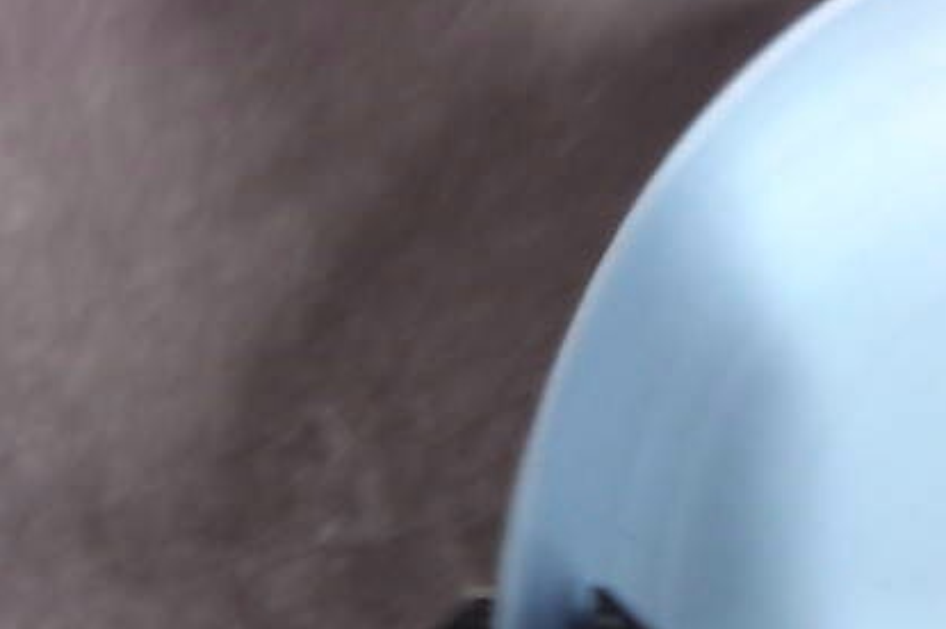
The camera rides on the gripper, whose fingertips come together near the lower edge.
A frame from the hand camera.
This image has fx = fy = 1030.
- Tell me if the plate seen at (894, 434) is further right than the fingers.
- Yes
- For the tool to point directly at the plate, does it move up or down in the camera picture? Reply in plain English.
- Shift up.
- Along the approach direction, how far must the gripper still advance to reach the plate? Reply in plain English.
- 1.3 inches or so.
